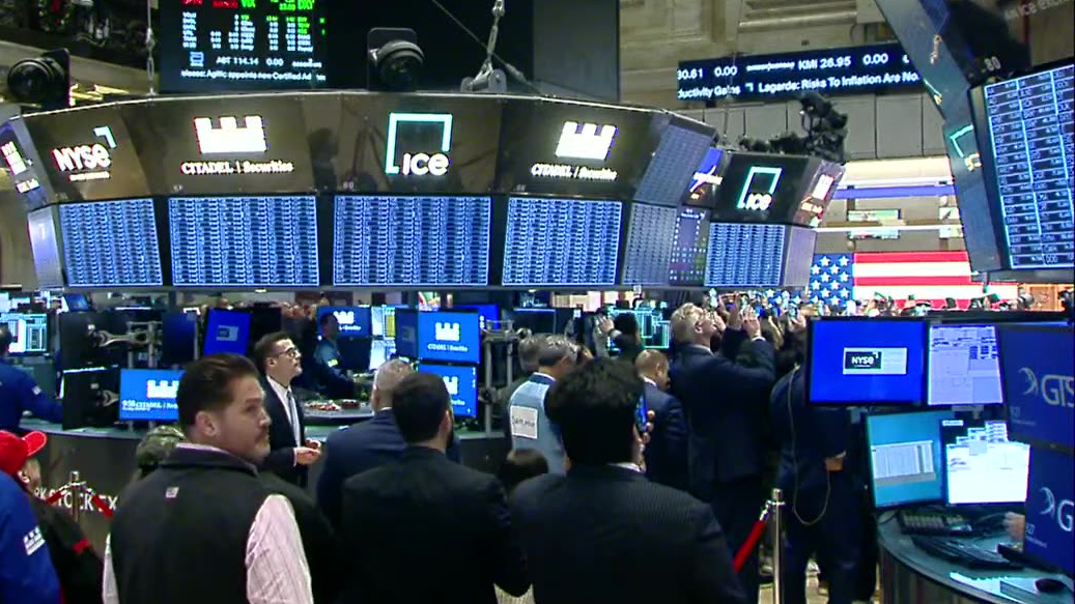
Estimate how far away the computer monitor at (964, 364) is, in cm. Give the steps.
Opposite edges: (964, 324), (964, 405)
Actual span ≈ 33.2 cm
Span in pixels = 405 − 324 = 81 px
Focal length ≈ 1220 px
Distance = focal length × actual span ÷ span in pixels = 1220 × 33.2 ÷ 81 = 500.0 cm
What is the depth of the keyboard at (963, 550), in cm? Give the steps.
Opposite edges: (911, 535), (1016, 567)
Actual span ≈ 36.8 cm
Span in pixels = √((1016 − 911)² + (567 − 535)²) = 110 px
Distance = focal length × actual span ÷ span in pixels = 1220 × 36.8 ÷ 110 = 408.1 cm
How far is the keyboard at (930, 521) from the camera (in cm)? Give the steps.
Opposite edges: (898, 522), (970, 524)
Actual span ≈ 27.0 cm
Span in pixels = √((970 − 898)² + (524 − 522)²) = 72 px
Distance = focal length × actual span ÷ span in pixels = 1220 × 27.0 ÷ 72 = 457.5 cm
